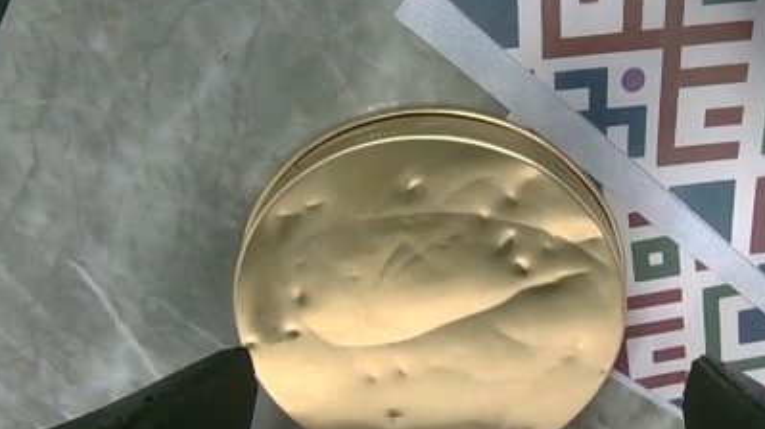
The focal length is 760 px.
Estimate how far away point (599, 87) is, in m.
0.15
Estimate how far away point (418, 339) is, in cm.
16.2
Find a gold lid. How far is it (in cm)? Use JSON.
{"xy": [430, 286], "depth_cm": 15.6}
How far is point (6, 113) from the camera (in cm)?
14.9
